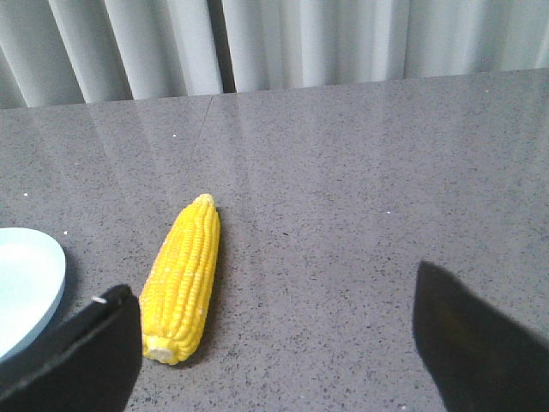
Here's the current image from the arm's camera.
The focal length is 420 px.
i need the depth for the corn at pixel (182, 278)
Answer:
317 mm
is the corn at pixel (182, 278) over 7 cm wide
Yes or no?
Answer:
no
